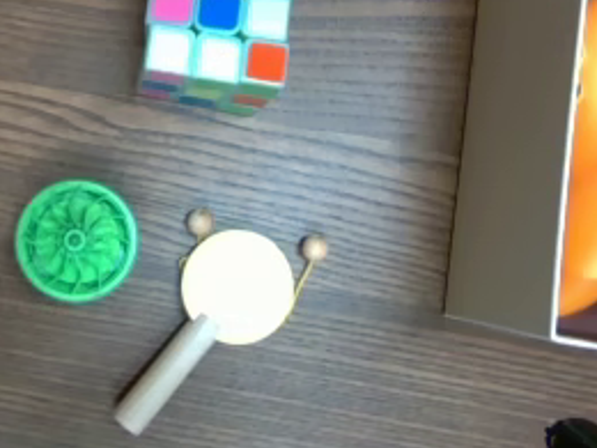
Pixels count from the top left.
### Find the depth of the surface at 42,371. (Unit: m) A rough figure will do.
0.32 meters.

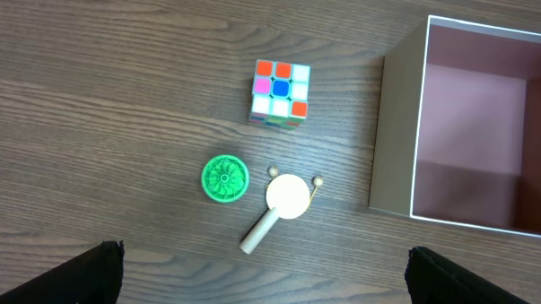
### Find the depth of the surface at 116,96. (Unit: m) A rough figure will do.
0.34 meters.

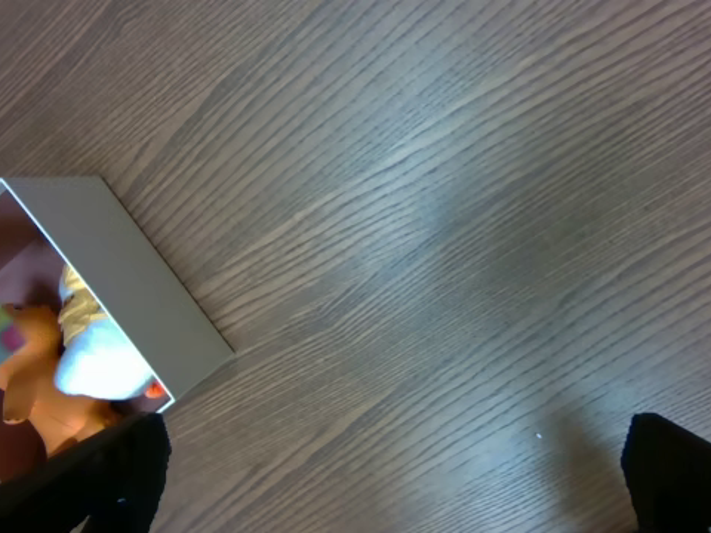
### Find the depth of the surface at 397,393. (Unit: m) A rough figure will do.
0.40 meters.

